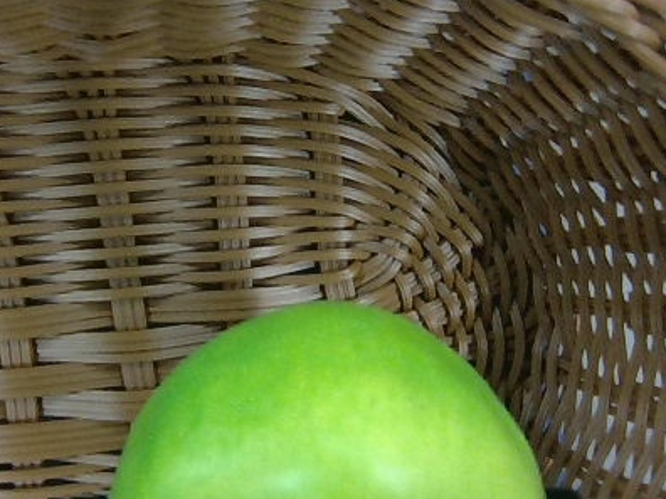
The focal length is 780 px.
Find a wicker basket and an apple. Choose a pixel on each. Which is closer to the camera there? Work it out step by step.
Wicker basket: pixel (79, 101), depth ≈ 20.5 cm
Apple: pixel (327, 479), depth ≈ 12.2 cm
Compare the depths: 12.2 < 20.5
Answer: apple
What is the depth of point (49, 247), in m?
0.208
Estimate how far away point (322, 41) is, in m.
0.201
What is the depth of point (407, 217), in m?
0.224
